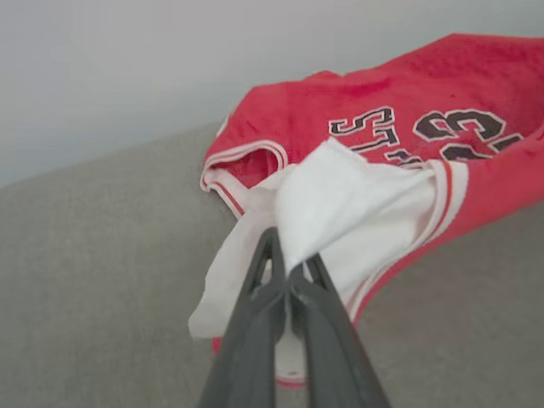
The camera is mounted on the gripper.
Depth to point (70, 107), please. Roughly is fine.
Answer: 41 cm.
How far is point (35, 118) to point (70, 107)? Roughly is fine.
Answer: I get 4 cm.
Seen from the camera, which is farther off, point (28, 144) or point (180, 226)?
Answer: Probably point (28, 144).
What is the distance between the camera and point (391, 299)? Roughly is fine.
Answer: Depth: 23 cm.
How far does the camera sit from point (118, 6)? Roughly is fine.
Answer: I'd estimate 33 cm.
